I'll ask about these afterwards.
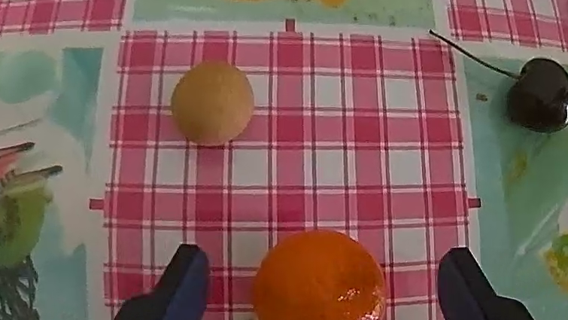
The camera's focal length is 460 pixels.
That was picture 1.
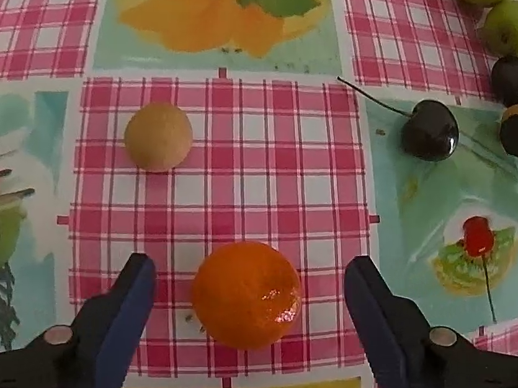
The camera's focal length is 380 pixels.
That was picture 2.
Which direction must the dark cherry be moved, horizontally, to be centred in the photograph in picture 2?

left

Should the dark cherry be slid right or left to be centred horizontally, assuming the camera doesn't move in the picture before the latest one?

left

